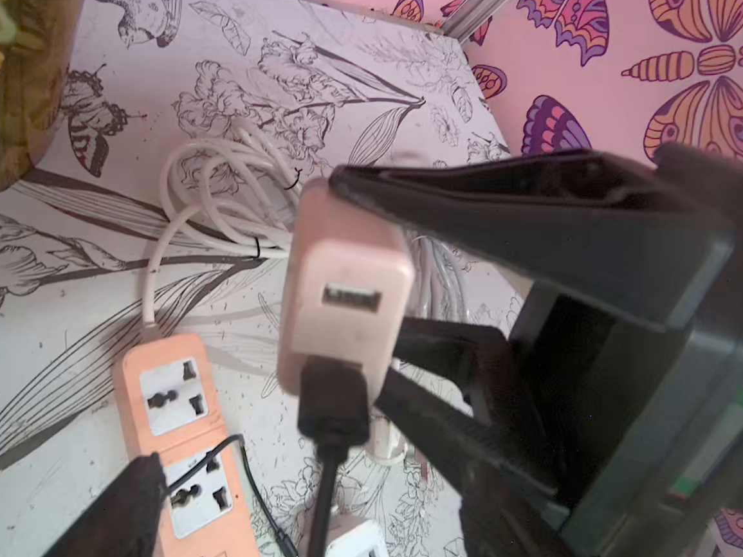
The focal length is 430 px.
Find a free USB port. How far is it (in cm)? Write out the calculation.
Position in the image: (341, 295)
Edges: (323, 292), (380, 302)
Apparent size = sqrt((380 - 323)^2 + (302 - 292)^2) = 58 px
True size: about 1.3 cm
Depth = focal length * true size / apparent size = 430 * 1.3 / 58 = 9.6 cm
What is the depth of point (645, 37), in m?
0.540
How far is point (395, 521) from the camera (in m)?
0.326
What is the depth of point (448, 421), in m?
0.115
